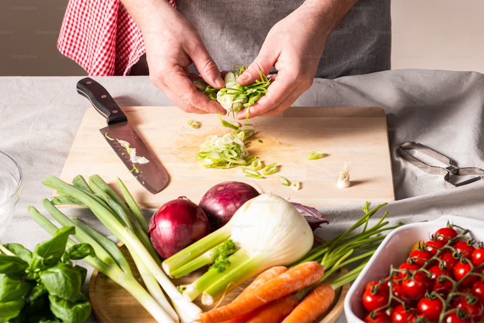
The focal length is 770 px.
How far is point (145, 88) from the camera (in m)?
1.43
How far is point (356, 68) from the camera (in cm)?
149.6
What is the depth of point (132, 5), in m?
1.31
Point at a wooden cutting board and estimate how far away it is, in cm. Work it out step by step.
Location: (268, 145)
Endpoints: (72, 150), (389, 157)
Size in the image = √((389 - 72)² + (157 - 150)²) = 317 px
Physical size ≈ 50.5 cm
Distance from the camera = focal length × physical size / size in the image = 770 × 50.5 / 317 = 122.7 cm
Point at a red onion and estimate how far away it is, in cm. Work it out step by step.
Location: (177, 226)
Endpoints: (151, 243), (201, 209)
Size in the image = √((201 - 151)² + (243 - 209)²) = 60 px
Physical size ≈ 7.6 cm
Distance from the camera = focal length × physical size / size in the image = 770 × 7.6 / 60 = 97.5 cm
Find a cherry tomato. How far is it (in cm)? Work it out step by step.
Location: (416, 285)
Endpoints: (405, 295), (427, 276)
Size in the image = √((427 - 405)² + (295 - 276)²) = 29 px
Physical size ≈ 3.1 cm
Distance from the camera = focal length × physical size / size in the image = 770 × 3.1 / 29 = 82.3 cm
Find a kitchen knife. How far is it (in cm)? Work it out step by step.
Location: (125, 138)
Endpoints: (83, 78), (160, 190)
Size in the image = √((160 - 83)² + (190 - 78)²) = 136 px
Physical size ≈ 21.7 cm
Distance from the camera = focal length × physical size / size in the image = 770 × 21.7 / 136 = 122.9 cm
